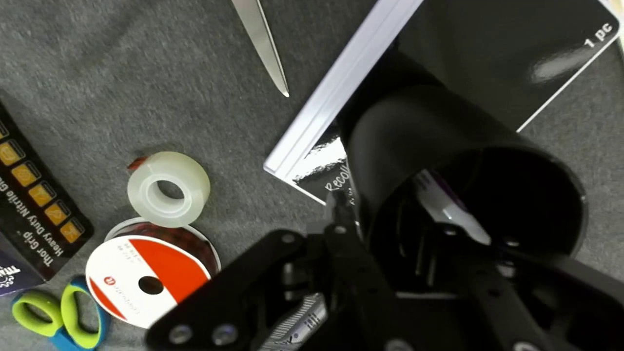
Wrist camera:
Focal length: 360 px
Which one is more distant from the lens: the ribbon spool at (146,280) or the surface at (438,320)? ribbon spool at (146,280)
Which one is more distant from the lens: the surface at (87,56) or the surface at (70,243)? surface at (70,243)
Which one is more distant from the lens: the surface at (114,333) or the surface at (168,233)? surface at (114,333)
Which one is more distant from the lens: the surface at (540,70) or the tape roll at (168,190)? tape roll at (168,190)
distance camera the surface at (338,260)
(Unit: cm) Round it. 10
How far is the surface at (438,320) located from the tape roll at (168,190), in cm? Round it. 23
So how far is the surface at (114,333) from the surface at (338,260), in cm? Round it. 35
